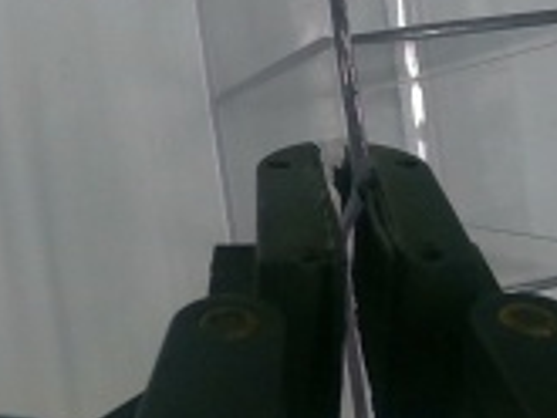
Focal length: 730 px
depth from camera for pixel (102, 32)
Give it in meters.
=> 0.17
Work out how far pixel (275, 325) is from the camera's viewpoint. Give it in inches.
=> 3
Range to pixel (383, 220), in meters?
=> 0.09
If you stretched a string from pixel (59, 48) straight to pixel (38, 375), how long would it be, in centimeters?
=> 8
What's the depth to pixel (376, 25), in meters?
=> 0.20
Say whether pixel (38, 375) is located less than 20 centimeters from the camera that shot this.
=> Yep.
